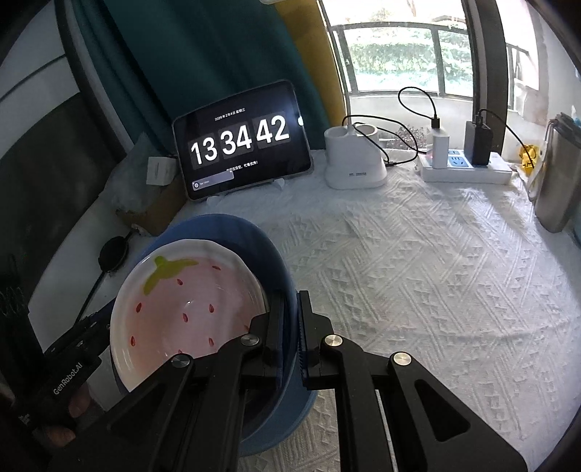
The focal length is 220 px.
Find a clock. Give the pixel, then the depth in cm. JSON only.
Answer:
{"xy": [240, 142], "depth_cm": 36.8}

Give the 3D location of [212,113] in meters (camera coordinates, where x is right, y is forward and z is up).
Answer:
(-0.140, 0.354, 0.231)

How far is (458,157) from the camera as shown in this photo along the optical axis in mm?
279

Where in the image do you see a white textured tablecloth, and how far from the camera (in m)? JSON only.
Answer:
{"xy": [418, 291], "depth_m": 0.198}

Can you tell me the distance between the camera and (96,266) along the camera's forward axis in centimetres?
36.4

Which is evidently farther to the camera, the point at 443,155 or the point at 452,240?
the point at 443,155

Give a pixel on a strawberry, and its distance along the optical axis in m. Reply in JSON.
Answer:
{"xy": [182, 301], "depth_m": 0.163}

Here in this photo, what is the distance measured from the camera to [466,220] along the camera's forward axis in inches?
9.00

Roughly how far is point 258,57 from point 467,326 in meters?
0.475

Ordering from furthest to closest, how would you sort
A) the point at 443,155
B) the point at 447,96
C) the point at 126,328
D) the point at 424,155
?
the point at 447,96, the point at 424,155, the point at 443,155, the point at 126,328

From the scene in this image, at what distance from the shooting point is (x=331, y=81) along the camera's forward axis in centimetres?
30.6

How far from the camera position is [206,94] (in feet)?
1.184

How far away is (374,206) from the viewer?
297 millimetres

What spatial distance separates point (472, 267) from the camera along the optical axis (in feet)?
0.617

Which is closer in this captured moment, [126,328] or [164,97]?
[126,328]

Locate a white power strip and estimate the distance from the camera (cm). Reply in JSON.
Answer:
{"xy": [465, 171], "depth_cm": 25.9}

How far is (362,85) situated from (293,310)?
1.937 m

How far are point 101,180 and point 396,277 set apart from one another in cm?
56.1

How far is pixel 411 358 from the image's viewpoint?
2.48 inches

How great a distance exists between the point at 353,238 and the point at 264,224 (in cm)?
13.1

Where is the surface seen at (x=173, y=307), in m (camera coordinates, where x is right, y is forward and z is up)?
(-0.092, 0.159, -0.057)
